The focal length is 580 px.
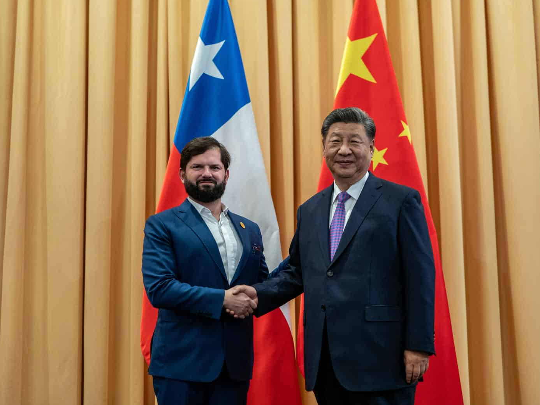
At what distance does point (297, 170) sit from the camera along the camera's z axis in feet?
10.7

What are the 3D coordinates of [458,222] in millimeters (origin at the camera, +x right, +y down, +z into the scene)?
(1004, 109, 3043)

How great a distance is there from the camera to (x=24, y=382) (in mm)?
3140

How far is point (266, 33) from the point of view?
324 centimetres

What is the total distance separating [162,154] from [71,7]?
0.97 m

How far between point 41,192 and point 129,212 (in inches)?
18.9

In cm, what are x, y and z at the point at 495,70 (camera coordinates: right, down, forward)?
(127, -75, 321)

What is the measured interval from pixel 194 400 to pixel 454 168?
1878 mm

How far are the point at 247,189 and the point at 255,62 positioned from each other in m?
0.85

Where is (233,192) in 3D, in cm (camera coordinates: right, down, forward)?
(-17, -5, 274)

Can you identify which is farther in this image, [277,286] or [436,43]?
[436,43]

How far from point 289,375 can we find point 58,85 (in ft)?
6.51

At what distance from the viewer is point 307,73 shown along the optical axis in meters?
3.27

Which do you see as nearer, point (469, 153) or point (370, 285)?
point (370, 285)

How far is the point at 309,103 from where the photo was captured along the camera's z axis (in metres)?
3.26

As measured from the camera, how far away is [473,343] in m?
3.12

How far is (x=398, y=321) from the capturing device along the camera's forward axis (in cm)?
181

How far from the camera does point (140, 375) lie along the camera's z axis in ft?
9.93

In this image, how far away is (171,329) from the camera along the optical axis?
6.64 feet

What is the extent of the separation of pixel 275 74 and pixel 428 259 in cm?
179

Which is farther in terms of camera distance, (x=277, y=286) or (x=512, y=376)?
(x=512, y=376)
